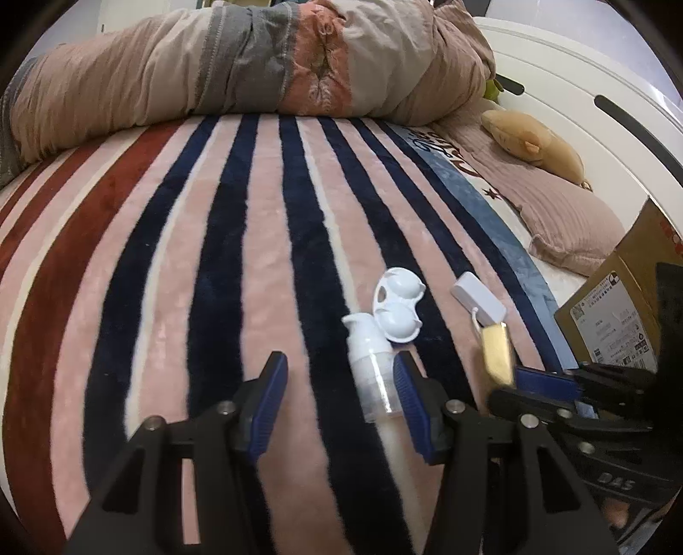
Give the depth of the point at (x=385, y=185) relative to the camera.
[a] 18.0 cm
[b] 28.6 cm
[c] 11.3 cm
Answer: [b] 28.6 cm
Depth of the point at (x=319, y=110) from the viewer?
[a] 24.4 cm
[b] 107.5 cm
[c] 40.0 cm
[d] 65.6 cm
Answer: [c] 40.0 cm
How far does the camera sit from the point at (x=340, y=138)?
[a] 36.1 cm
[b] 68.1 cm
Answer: [a] 36.1 cm
